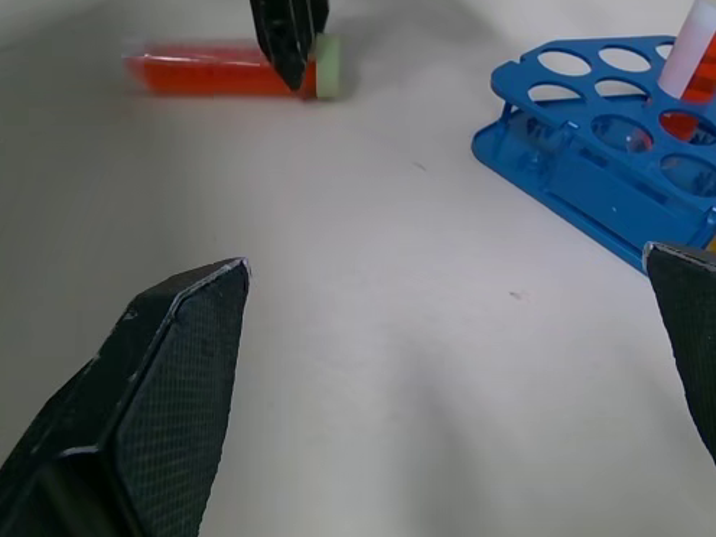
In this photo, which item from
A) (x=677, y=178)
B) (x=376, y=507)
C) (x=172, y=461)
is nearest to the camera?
(x=172, y=461)

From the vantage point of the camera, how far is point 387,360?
0.709ft

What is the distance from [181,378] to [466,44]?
35.2cm

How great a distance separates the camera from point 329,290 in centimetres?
23.6

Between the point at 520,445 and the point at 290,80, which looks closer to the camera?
the point at 520,445

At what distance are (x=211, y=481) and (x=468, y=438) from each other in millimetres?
130

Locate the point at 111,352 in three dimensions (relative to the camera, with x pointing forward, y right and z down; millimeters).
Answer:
(66, -28, 9)

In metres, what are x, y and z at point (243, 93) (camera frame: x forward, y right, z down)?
(0.306, -0.062, -0.095)

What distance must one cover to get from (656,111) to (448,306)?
0.143 metres

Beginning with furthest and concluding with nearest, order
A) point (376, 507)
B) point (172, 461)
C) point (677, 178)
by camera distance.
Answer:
point (677, 178), point (376, 507), point (172, 461)

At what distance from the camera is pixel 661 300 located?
0.092 m

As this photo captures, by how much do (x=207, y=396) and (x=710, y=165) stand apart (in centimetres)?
24.6

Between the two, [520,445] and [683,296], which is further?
[520,445]

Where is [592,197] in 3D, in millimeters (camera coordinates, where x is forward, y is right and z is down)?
(255, 108, -33)

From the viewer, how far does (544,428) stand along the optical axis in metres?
0.198

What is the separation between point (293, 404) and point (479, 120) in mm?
200

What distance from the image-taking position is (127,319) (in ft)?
0.233

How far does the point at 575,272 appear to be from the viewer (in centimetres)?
25.3

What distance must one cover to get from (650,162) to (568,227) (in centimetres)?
5.0

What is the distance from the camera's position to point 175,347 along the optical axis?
0.231ft

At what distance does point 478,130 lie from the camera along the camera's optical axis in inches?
12.39

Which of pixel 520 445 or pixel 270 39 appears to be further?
pixel 270 39

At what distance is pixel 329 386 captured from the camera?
208 millimetres
